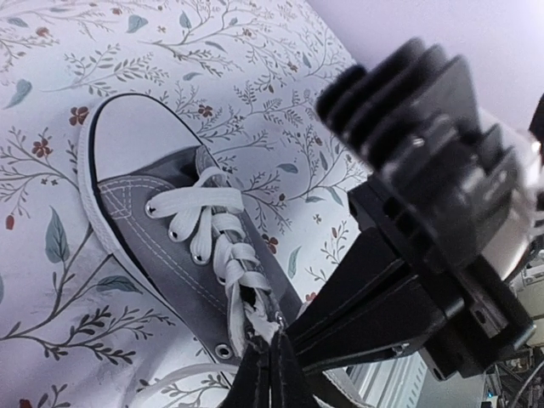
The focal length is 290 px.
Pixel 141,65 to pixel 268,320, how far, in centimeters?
21.2 centimeters
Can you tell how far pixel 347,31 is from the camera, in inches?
21.6 inches
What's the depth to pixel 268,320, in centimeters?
11.9 centimeters
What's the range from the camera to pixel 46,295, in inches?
4.6 inches
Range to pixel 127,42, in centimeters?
20.5 centimeters
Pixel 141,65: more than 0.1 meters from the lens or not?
yep
